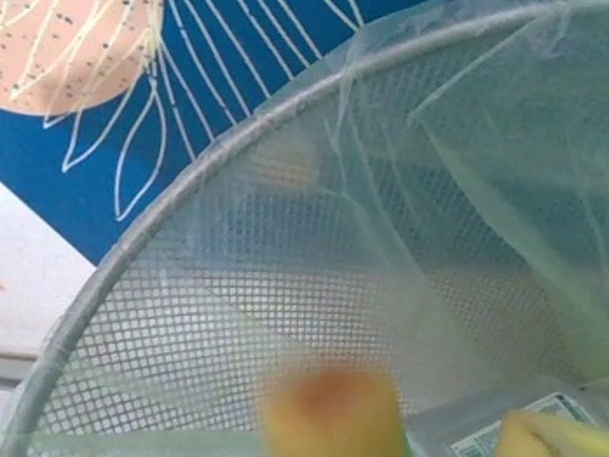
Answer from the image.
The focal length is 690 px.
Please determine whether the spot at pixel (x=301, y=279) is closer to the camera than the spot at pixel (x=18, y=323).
Yes.
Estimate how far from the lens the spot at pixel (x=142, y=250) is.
22 centimeters.
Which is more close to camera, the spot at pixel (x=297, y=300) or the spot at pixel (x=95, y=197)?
The spot at pixel (x=297, y=300).
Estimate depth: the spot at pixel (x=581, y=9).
19 centimeters.
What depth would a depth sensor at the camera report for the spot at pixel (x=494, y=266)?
28 centimeters.
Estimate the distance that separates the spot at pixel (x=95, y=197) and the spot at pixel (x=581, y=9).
28 centimeters.
